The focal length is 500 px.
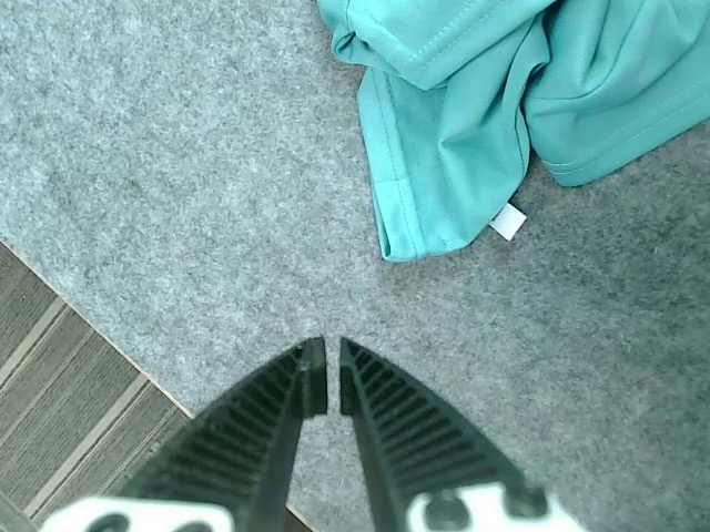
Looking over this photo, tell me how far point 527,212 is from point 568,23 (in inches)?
3.33

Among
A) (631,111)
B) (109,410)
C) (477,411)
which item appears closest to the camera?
(631,111)

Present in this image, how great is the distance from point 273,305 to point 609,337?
6.72 inches

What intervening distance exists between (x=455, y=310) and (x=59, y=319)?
3.470 ft

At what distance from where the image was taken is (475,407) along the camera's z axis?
0.850ft

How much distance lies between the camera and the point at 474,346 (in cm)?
25.6

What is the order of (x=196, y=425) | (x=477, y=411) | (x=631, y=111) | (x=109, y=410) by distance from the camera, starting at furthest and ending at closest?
(x=109, y=410) → (x=477, y=411) → (x=631, y=111) → (x=196, y=425)

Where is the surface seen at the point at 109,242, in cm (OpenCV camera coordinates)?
(-13.3, -1.4, 27.5)

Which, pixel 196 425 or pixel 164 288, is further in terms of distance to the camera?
pixel 164 288

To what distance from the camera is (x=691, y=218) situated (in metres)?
0.24

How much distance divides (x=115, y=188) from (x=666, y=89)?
0.897ft

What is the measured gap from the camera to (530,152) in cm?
24.1

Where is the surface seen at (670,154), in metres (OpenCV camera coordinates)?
(0.147, -0.052, 0.233)

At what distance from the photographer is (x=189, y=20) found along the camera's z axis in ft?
0.84

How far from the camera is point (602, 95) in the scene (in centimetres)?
19.9

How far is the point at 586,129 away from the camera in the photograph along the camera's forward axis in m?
0.23

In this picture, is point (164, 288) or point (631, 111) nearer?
point (631, 111)

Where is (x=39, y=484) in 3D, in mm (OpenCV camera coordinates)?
(-707, 491, 1127)

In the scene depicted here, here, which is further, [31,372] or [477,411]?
[31,372]

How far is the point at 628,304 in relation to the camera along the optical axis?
0.24m

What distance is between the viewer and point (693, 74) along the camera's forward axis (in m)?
0.22

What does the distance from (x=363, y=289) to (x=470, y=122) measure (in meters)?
0.10

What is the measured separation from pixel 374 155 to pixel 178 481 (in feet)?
0.62
